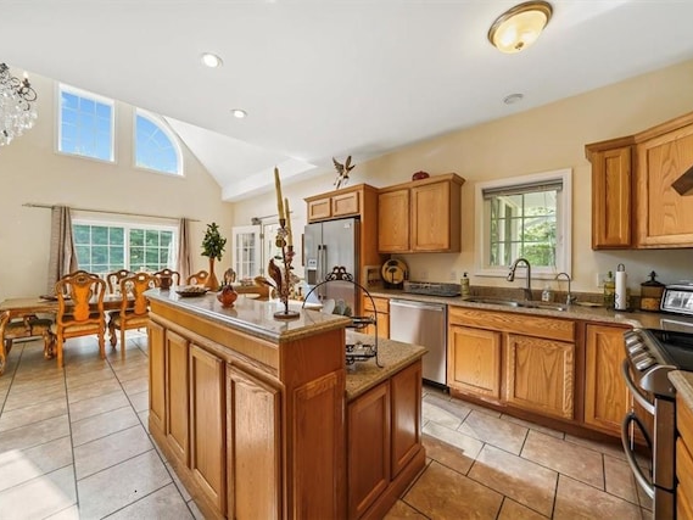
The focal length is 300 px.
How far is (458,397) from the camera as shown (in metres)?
2.78

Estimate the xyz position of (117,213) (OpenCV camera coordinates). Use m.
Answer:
(-4.20, -0.85, 5.24)

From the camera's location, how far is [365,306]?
344 cm

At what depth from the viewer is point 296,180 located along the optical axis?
5.32 meters

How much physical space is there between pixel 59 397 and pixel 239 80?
3228 millimetres

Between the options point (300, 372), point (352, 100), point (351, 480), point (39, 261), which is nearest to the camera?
point (300, 372)

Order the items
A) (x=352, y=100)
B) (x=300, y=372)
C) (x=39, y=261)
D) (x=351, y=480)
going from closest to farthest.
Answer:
(x=300, y=372)
(x=351, y=480)
(x=352, y=100)
(x=39, y=261)

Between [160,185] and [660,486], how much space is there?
281 inches

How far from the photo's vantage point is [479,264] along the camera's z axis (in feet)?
10.5

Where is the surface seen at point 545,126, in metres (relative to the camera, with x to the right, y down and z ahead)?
(1.83, -1.24, 2.84)

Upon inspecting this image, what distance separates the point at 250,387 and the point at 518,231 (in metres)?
2.97

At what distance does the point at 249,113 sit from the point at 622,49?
295cm

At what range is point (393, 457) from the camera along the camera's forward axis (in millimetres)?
1542

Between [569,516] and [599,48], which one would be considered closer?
[569,516]

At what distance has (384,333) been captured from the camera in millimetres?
3259

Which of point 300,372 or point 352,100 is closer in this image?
point 300,372

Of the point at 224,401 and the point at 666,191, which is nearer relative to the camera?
the point at 224,401

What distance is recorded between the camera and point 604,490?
1.72 m

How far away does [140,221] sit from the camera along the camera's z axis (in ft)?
18.2

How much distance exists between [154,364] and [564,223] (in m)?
3.50

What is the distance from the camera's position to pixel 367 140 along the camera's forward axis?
11.9 ft

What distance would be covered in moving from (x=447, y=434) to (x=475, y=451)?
8.9 inches

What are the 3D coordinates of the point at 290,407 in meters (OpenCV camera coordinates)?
(-0.20, 0.51, 1.03)
